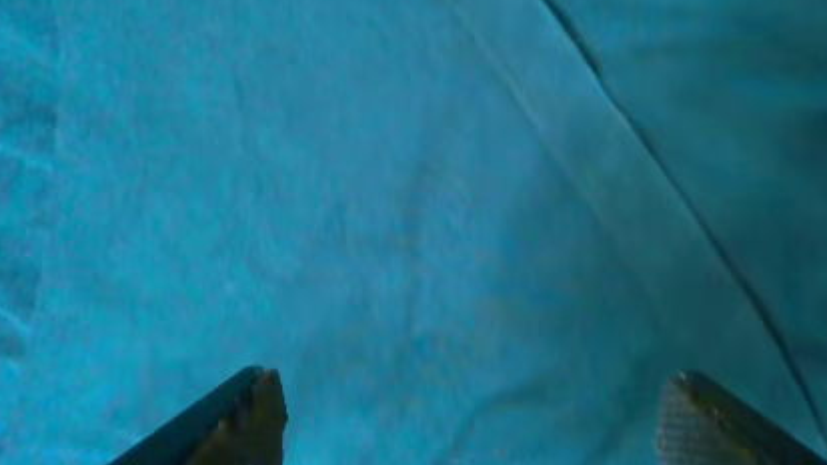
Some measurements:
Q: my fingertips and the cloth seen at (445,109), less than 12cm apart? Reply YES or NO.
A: YES
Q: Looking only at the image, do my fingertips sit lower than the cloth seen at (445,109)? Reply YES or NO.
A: YES
